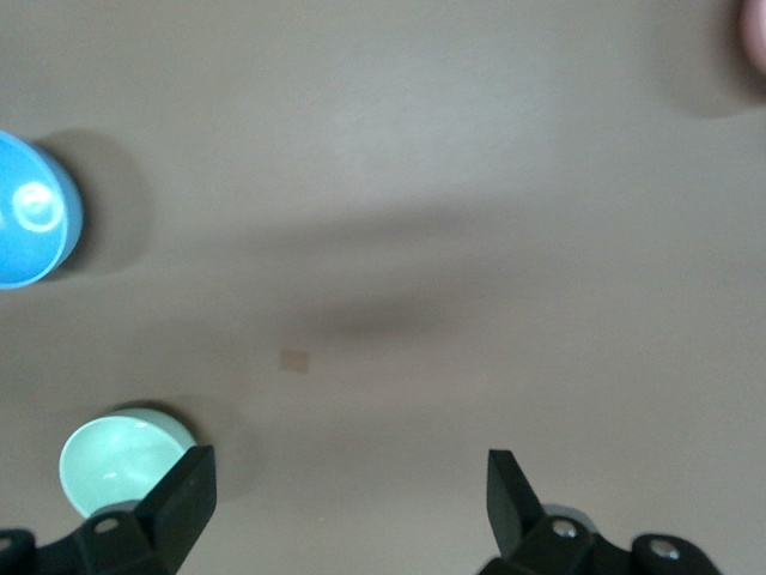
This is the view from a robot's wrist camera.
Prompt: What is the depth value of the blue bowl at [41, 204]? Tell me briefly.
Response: Depth: 17.0 in.

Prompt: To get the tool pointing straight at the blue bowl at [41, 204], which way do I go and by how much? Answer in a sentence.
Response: Shift 12.2 in to the left and 4.2 in up.

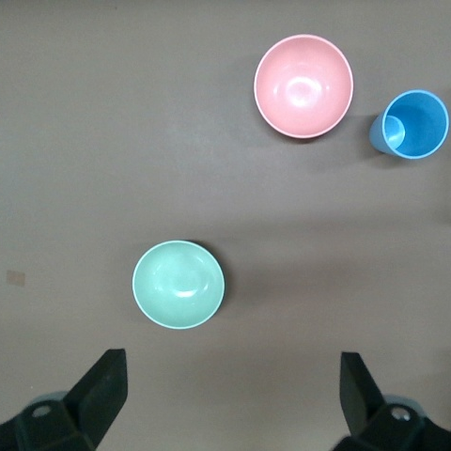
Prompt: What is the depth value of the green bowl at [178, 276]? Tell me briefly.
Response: Depth: 22.8 in.

